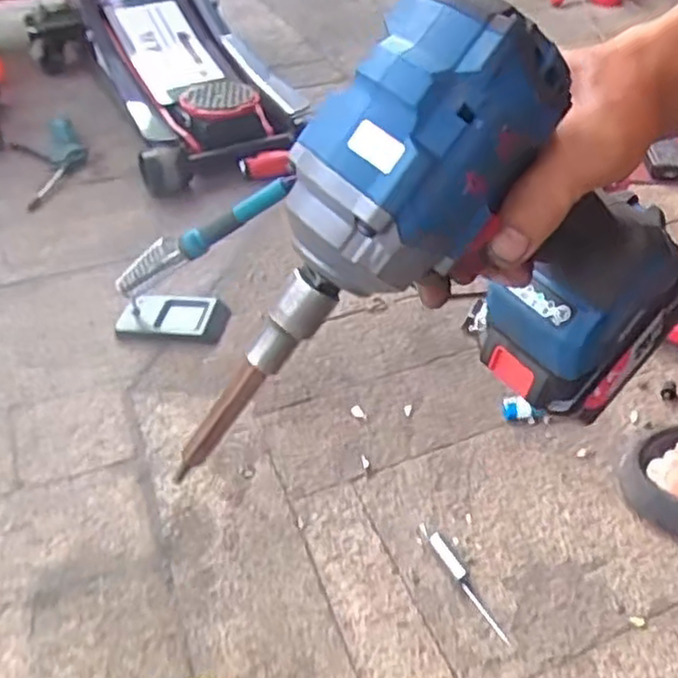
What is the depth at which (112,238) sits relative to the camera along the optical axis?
0.855 meters

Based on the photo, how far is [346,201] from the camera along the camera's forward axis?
232 mm

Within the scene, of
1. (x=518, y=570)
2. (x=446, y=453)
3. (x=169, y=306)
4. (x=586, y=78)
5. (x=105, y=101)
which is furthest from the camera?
(x=105, y=101)

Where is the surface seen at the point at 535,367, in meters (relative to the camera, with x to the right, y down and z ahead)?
(0.106, 0.016, 0.378)

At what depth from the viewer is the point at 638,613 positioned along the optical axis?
50.4cm

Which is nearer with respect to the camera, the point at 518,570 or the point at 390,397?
the point at 518,570

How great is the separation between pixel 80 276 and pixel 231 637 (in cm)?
46.5

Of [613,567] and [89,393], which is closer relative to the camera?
[613,567]

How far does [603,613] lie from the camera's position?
505 mm

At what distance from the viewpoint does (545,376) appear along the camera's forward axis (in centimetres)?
37.6

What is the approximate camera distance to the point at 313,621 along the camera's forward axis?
508 mm

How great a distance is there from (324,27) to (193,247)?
868 millimetres

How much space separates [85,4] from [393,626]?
1024 mm

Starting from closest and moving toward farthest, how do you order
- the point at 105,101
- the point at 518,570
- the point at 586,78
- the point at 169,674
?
the point at 586,78 < the point at 169,674 < the point at 518,570 < the point at 105,101

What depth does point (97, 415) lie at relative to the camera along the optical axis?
2.158ft

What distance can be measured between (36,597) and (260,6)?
4.058 feet

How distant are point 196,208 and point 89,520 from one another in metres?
0.463

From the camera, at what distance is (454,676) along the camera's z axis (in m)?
0.477

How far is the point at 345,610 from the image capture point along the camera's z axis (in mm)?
514

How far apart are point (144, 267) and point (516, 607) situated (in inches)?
17.91

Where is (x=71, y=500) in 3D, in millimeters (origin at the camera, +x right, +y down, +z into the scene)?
(-216, 131, 591)

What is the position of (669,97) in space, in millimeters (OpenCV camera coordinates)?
(132, -97, 278)
